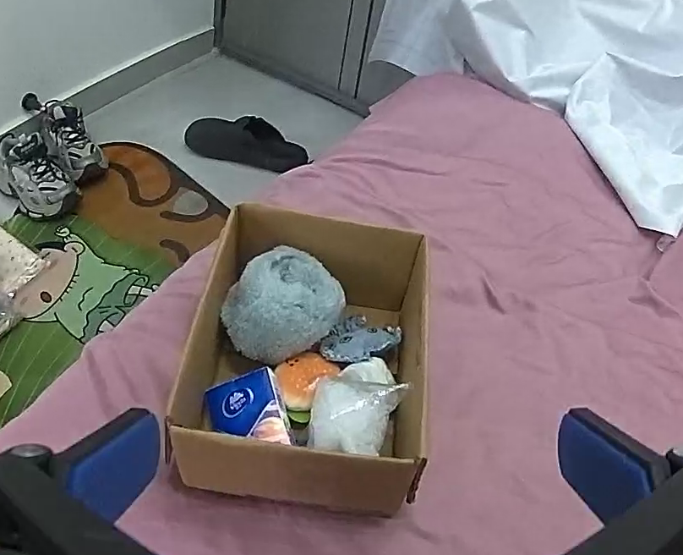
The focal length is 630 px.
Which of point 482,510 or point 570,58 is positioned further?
point 570,58

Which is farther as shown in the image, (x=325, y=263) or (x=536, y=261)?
(x=536, y=261)

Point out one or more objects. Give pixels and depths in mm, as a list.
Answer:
- burger toy (303, 377): 455 mm
- tissue pack (247, 403): 428 mm
- white sheet (572, 39): 861 mm
- cardboard box (297, 466): 359 mm
- pink bed (665, 343): 548 mm
- blue fluffy ball (282, 301): 444 mm

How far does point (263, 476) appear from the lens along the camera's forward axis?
375 mm

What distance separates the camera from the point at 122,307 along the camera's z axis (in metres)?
1.079

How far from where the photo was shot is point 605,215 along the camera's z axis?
67.7 centimetres

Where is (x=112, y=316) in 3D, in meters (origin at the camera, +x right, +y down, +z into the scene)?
(-0.403, 0.070, 1.061)

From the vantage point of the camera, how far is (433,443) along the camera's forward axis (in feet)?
1.521

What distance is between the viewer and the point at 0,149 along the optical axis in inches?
46.79

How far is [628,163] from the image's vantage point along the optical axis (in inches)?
28.85

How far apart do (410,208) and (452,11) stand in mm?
373

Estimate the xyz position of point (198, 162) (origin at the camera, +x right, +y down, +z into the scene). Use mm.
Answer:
(-326, -259, 1391)

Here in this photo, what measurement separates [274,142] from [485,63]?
2.207 ft

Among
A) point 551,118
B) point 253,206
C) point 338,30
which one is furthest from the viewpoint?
point 338,30

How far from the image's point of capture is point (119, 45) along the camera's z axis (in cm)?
147.2

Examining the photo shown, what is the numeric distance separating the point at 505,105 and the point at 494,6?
0.485ft

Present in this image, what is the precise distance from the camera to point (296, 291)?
1.475 feet

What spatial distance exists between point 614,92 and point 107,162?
42.00 inches
